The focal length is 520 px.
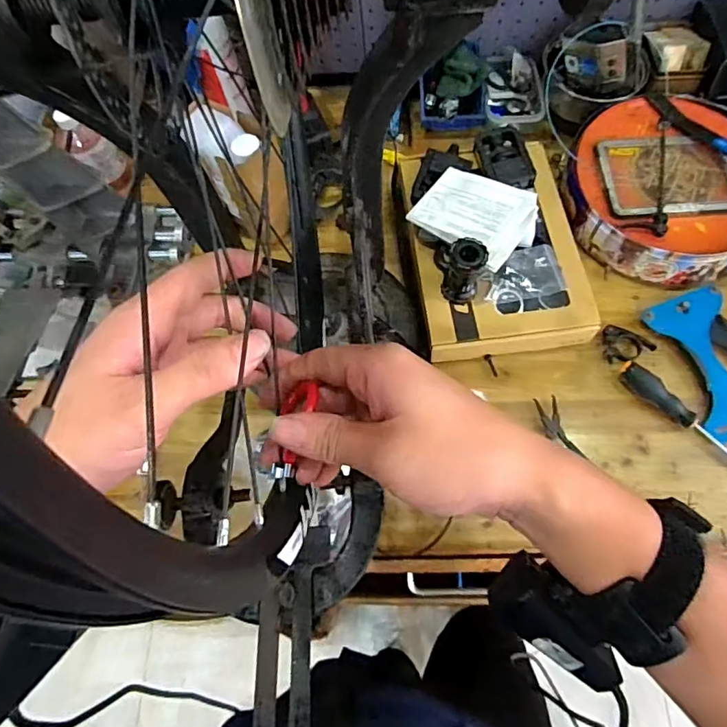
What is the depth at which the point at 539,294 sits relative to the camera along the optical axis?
0.68 m

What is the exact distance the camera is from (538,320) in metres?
0.67

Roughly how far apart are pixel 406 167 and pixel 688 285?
1.455 ft

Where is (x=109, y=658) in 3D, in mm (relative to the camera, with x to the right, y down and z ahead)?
(-600, 691, 1362)

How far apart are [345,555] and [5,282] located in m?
0.75

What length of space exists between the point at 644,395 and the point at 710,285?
0.629ft

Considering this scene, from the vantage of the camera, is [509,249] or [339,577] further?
[509,249]

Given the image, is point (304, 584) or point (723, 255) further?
point (723, 255)

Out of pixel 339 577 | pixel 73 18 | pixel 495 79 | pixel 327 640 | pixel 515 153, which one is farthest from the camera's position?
pixel 327 640

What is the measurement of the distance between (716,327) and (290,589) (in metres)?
0.68

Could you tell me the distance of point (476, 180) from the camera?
69.4 cm

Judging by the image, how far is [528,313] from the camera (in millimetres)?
671

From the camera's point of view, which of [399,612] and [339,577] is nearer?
[339,577]

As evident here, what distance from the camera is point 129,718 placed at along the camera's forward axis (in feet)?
4.40

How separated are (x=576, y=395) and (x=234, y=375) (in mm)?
556

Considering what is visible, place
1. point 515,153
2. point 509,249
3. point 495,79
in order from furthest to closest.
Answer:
1. point 495,79
2. point 515,153
3. point 509,249

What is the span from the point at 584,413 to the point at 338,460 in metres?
0.52

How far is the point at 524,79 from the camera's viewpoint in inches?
32.23

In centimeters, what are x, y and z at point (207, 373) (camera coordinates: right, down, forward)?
(-6.7, 0.3, 23.1)

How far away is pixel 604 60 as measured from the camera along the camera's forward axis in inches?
28.19

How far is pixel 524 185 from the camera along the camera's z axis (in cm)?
71.5

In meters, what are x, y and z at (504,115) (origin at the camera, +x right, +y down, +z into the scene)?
(0.241, -0.422, 0.828)

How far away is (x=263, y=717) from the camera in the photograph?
285mm
